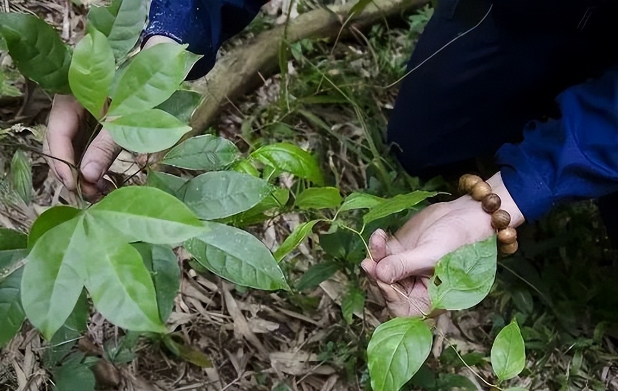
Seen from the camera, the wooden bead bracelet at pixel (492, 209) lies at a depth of 720 mm.
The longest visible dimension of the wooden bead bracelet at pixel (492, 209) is 72 mm.
